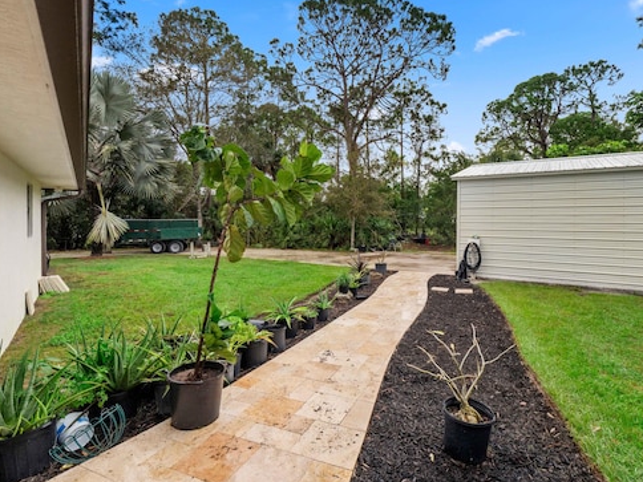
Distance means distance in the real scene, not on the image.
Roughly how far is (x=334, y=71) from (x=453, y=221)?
28.4 ft

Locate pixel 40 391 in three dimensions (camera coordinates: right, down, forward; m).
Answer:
(-1.53, 0.83, 2.08)

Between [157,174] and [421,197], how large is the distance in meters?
11.9

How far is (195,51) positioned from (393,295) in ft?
47.3

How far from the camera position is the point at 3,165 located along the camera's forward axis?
4.19 m

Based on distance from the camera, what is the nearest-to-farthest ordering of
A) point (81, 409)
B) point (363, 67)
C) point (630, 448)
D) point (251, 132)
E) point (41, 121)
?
point (630, 448)
point (81, 409)
point (41, 121)
point (363, 67)
point (251, 132)

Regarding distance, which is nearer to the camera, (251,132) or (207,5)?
(207,5)

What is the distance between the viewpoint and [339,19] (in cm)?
1469

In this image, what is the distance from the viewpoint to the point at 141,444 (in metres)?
2.13

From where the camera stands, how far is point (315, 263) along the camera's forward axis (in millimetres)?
10996

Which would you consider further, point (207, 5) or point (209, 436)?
point (207, 5)

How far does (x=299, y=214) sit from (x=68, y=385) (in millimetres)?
1760

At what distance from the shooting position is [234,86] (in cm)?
1630

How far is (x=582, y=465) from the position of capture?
1729 millimetres

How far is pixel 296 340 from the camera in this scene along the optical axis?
4028 mm

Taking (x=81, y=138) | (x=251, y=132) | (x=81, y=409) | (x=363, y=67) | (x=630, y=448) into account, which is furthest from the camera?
(x=251, y=132)

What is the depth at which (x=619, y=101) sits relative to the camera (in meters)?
17.9

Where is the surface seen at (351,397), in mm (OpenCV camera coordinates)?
(243, 1199, 2627)

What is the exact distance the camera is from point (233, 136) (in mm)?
17324

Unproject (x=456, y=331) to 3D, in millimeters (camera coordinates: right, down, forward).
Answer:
(1714, 1138, 4178)

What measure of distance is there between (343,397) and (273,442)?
70 centimetres

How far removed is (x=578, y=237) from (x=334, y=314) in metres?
5.49

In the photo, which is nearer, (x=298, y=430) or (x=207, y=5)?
(x=298, y=430)
